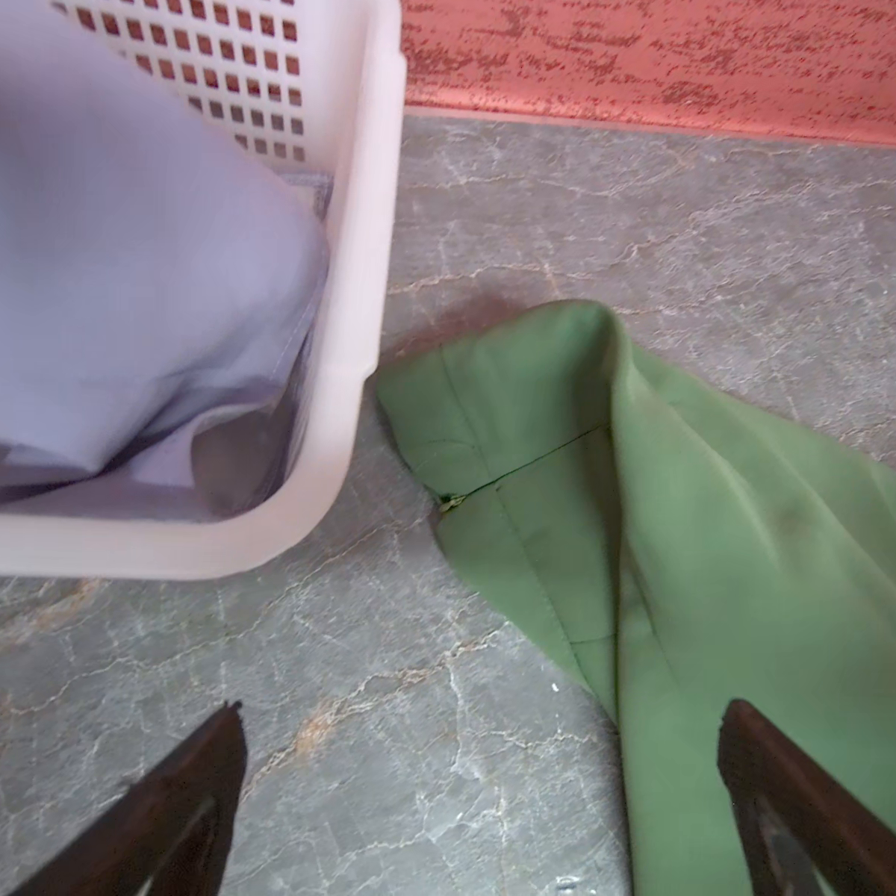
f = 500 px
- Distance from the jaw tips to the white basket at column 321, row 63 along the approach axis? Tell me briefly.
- Estimated 241mm.
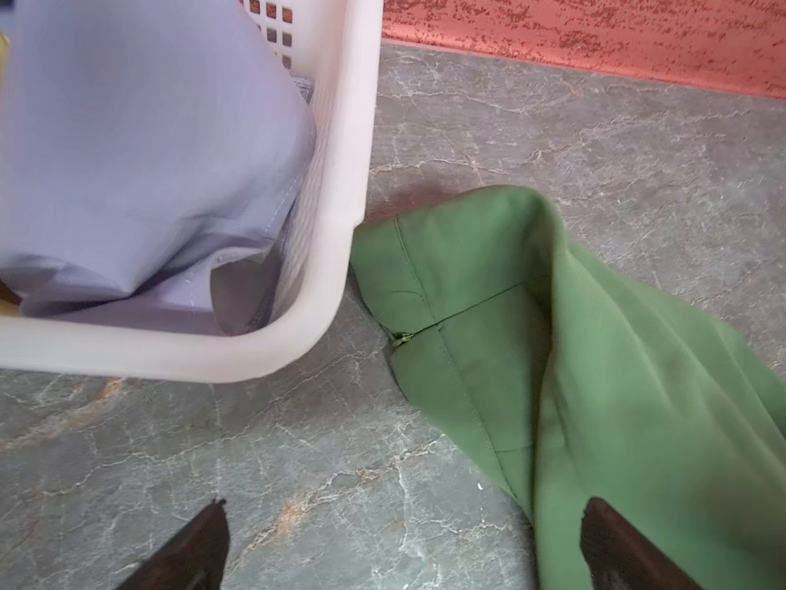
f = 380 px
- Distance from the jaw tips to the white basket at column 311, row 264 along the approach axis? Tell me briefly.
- Estimated 65mm.
